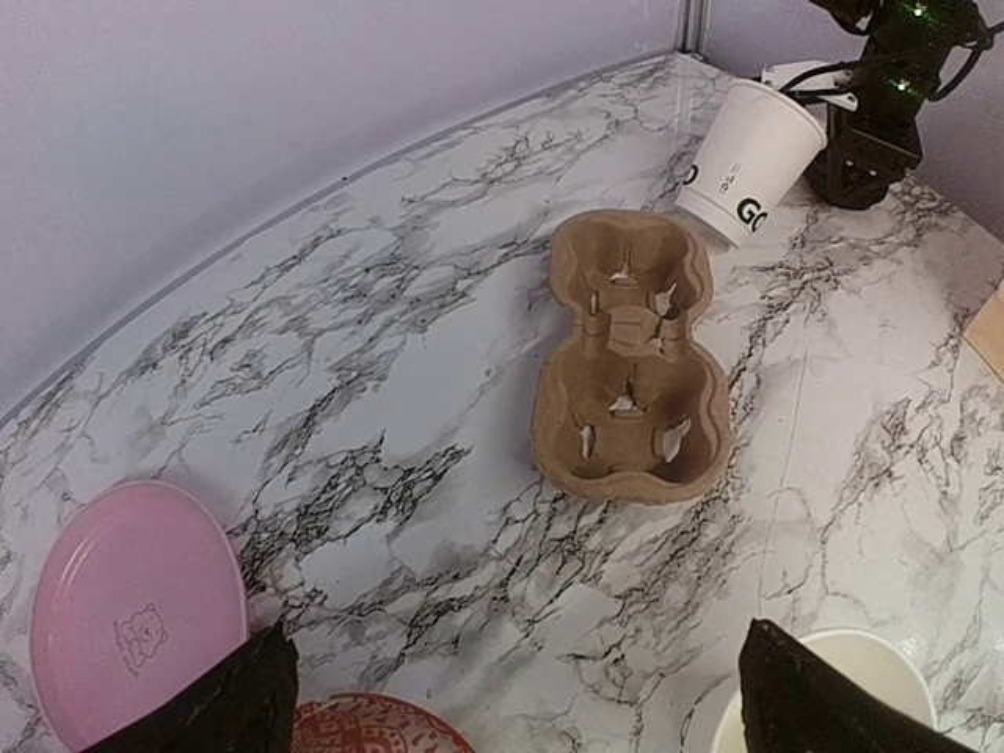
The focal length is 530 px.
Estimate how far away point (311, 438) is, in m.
0.332
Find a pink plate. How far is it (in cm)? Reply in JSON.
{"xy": [141, 604], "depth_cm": 26.8}
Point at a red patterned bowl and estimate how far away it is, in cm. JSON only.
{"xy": [353, 722], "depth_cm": 20.9}
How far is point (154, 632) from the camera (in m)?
0.258
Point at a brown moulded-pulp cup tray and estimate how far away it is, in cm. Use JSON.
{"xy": [632, 396], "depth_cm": 31.8}
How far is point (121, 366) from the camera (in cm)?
39.0
